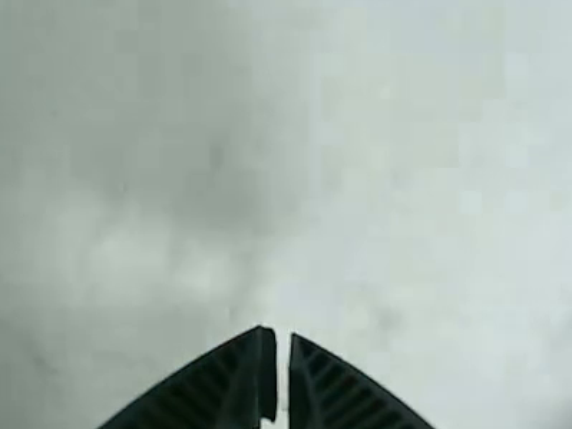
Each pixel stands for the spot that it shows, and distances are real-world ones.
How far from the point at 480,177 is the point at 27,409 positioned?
0.127 metres

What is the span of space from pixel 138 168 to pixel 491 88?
0.078m

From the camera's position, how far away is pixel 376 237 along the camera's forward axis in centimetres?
14.6

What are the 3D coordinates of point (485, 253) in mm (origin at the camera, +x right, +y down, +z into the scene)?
(45, 9, 145)

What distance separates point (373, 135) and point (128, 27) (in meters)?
0.056

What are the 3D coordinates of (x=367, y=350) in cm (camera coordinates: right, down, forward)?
(2.0, 3.3, 15.4)

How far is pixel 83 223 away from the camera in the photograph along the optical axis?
5.96 inches

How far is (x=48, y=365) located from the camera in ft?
0.535

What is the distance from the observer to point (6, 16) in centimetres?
14.1

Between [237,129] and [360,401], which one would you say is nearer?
[360,401]

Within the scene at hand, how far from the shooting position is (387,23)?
0.135 m

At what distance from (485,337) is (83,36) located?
0.112 meters

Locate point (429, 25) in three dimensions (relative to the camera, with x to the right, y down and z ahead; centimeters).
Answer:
(2.9, -3.9, 13.4)

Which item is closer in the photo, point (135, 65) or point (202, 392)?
point (202, 392)

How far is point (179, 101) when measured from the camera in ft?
0.467

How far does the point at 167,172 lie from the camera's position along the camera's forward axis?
0.147 m

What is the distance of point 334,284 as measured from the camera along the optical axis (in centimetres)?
15.0

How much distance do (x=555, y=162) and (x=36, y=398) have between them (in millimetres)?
138

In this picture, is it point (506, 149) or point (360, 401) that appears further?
point (506, 149)

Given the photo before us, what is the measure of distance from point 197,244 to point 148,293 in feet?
0.058

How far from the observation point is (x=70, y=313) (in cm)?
15.8
